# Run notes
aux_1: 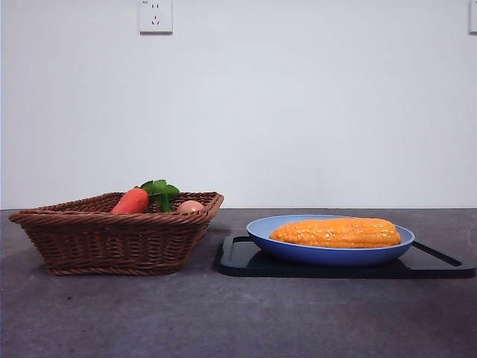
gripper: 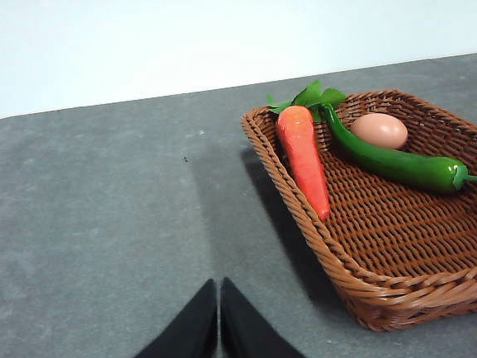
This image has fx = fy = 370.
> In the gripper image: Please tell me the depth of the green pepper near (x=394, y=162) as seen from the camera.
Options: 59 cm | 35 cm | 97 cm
35 cm
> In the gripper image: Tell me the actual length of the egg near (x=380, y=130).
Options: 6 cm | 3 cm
6 cm
